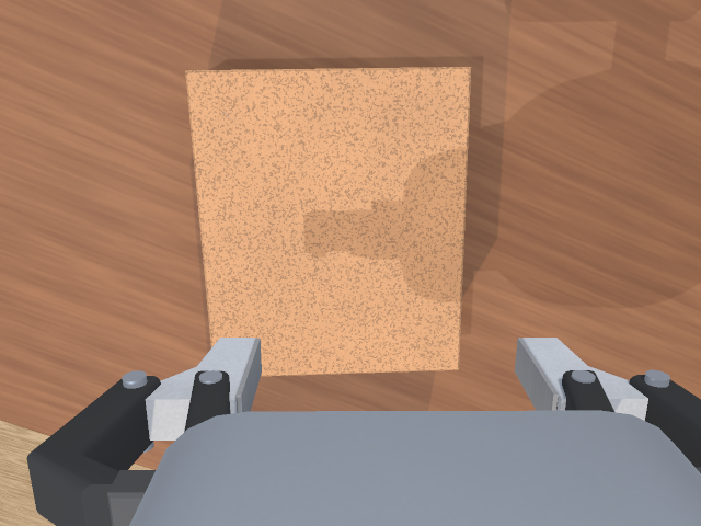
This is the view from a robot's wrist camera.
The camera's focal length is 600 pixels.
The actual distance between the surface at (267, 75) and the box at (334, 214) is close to 5.7 centimeters.
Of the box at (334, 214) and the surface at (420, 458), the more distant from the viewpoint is the box at (334, 214).
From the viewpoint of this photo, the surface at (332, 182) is 23.2 centimeters away.
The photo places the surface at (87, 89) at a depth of 25.9 centimeters.
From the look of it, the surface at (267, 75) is 22.0 centimeters from the camera.
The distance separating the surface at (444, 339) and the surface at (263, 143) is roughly 10.9 centimeters.
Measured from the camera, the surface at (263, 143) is 22.7 centimeters away.
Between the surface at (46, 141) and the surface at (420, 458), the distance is 25.3 centimeters.
